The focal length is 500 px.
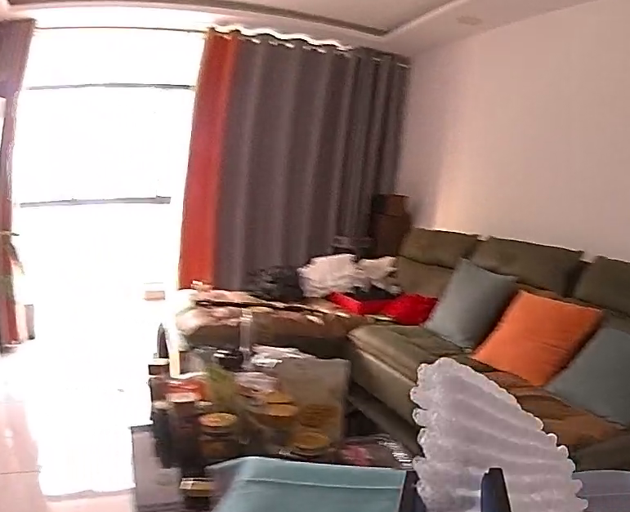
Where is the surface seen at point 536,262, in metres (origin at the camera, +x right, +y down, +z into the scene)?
(1.018, 0.010, 2.174)

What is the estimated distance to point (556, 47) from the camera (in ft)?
8.02

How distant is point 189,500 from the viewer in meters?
0.88

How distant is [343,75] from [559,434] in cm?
328.8

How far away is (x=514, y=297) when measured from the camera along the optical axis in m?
2.09

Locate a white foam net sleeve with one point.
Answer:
[494,451]

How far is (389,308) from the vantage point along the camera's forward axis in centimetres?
264.5

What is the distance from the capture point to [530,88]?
8.615ft

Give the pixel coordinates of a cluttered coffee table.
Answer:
(249, 419)

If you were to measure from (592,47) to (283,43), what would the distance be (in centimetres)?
226.7

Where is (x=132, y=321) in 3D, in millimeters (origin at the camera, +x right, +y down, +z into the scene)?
(-1512, 459, 3912)

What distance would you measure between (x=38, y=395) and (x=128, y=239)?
1824 mm

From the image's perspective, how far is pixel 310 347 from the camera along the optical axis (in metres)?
2.36

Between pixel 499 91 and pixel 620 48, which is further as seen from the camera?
pixel 499 91

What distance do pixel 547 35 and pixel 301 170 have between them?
2.00 metres

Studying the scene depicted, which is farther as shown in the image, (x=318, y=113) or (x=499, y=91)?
(x=318, y=113)

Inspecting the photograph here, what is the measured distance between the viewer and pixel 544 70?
2.53 metres

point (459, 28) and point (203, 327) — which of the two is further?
point (459, 28)

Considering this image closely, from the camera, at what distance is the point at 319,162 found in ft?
12.60
